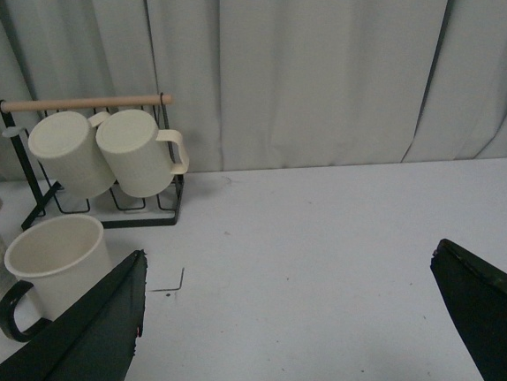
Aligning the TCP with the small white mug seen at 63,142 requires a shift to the left.
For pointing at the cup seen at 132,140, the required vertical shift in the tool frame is down.
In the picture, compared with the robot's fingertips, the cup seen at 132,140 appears higher.
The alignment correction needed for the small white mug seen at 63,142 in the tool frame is 227 millimetres left and 107 millimetres down.
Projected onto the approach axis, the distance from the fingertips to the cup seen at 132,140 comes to 306 millimetres.
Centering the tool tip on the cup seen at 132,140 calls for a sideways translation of 146 millimetres left.
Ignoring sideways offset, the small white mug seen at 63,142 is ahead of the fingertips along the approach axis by 300 millimetres.
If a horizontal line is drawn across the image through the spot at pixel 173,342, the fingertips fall above it.
